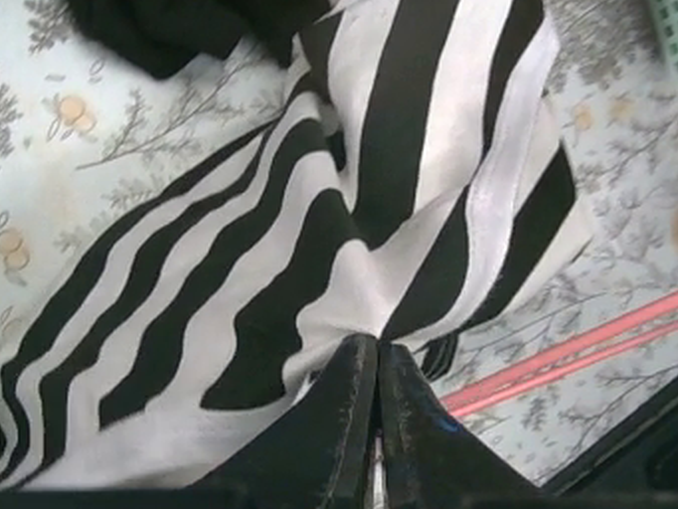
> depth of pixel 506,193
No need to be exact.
Around 23 cm
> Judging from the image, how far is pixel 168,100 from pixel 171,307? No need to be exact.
Around 13 cm
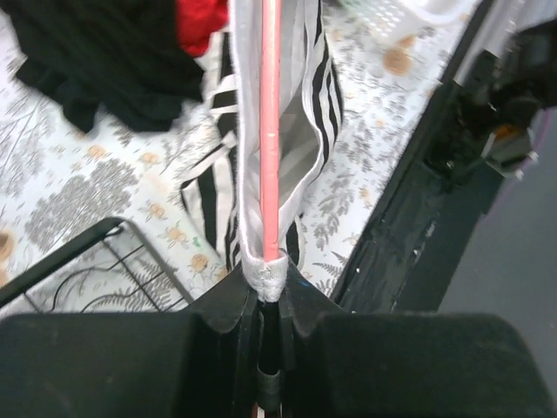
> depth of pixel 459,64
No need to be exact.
Around 48 cm
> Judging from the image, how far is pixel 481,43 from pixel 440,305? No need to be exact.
Around 38 cm
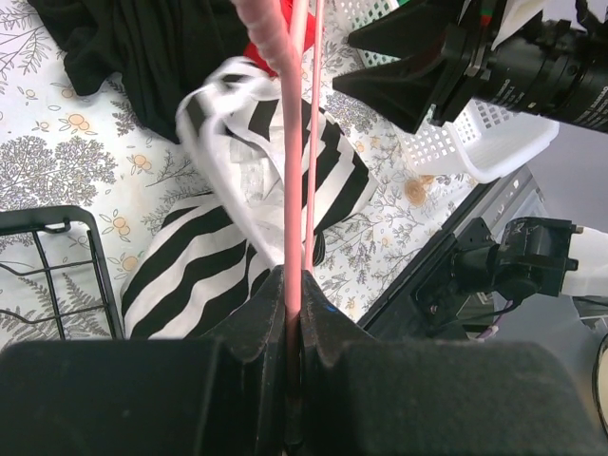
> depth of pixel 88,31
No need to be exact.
Around 30 cm
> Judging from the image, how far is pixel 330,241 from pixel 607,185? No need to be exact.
Around 51 cm
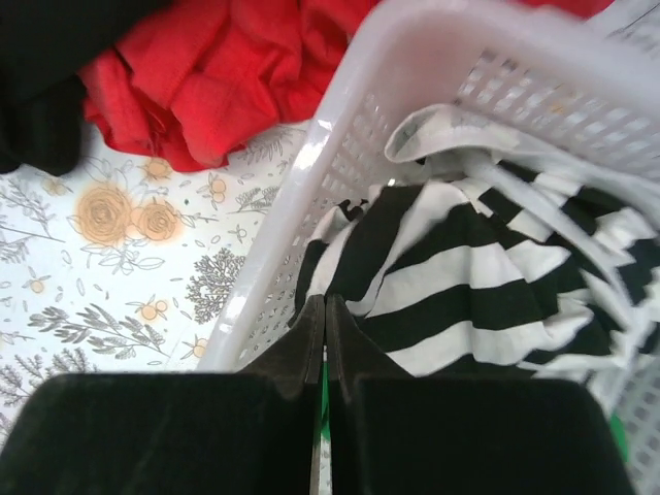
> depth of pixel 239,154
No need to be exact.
Around 28 cm
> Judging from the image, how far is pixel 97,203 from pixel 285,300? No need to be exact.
Around 18 cm
